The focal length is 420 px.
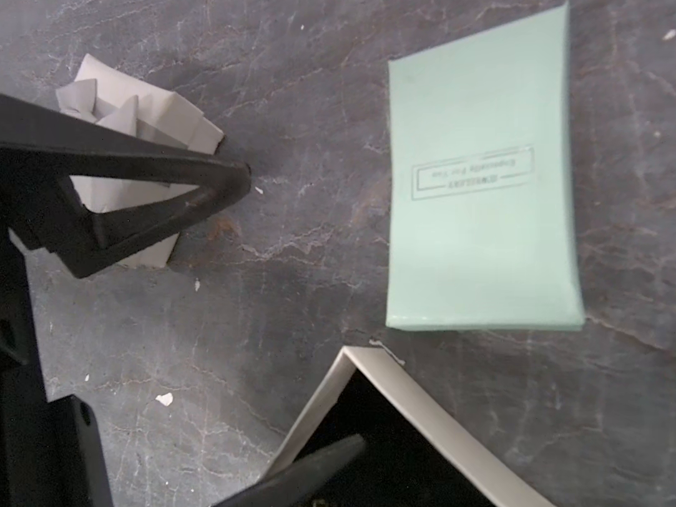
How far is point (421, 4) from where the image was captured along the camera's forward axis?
0.573ft

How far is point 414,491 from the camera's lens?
4.61 inches

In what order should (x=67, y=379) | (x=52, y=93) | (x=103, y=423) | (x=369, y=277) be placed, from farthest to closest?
(x=52, y=93) → (x=67, y=379) → (x=103, y=423) → (x=369, y=277)

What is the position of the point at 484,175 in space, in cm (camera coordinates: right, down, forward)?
(4.0, -1.9, 11.9)

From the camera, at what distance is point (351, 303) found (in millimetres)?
162

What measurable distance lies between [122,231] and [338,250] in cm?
8.2

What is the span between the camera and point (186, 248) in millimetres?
209

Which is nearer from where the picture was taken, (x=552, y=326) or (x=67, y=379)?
(x=552, y=326)

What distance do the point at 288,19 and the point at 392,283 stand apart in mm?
142

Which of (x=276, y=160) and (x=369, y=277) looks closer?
(x=369, y=277)

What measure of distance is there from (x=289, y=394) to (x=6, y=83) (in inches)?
13.83

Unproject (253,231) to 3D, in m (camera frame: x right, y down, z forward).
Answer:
(-0.039, -0.008, 0.192)

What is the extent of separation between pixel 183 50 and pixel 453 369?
213 mm

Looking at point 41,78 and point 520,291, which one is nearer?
point 520,291

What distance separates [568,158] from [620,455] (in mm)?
77

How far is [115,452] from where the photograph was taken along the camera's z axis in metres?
0.205

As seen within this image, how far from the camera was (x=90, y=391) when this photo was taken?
0.223 meters

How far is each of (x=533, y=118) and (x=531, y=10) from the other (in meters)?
0.060

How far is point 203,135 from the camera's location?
201 millimetres

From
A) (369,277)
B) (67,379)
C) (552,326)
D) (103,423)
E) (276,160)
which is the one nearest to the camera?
(552,326)

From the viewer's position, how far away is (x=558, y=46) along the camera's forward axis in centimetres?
11.7

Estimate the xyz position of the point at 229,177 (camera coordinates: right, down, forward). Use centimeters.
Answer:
(-3.9, -2.5, 15.0)

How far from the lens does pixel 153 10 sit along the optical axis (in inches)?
10.24
